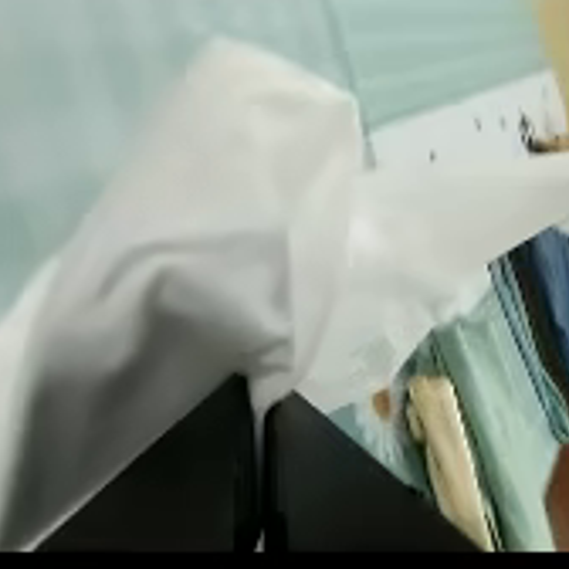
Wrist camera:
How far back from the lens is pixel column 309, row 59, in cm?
Looks like 77.8 cm.
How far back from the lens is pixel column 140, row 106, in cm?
Looks like 56.9 cm.
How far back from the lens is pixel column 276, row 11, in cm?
Looks like 74.3 cm.
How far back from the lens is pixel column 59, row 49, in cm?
Looks like 51.2 cm.
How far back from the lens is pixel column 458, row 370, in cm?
Looks like 94.8 cm.
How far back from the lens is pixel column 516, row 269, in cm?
Looks like 117.2 cm.
